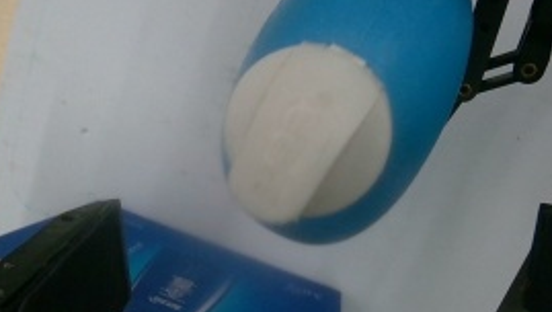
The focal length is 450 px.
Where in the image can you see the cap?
(308, 134)

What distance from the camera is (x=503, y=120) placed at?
371mm

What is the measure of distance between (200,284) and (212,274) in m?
0.022

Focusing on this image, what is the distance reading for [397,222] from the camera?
0.392m

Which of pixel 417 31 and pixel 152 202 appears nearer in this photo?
pixel 417 31

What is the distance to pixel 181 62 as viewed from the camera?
398 millimetres

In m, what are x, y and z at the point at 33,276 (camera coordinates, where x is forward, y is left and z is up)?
(0.066, 0.036, -0.018)

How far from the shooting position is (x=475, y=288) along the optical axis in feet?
1.288

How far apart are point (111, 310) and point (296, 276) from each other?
33.1cm

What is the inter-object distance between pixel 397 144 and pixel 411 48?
0.87 inches

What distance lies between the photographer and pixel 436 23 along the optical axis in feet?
0.348

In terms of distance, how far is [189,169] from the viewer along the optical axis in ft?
1.344

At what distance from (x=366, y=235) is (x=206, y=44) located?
0.219m

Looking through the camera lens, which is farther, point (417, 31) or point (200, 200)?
point (200, 200)

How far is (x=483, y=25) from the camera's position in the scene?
0.158m

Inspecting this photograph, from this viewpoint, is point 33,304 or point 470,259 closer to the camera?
point 33,304

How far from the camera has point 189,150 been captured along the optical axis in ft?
1.337

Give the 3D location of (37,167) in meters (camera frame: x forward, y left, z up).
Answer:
(0.428, 0.229, -0.011)
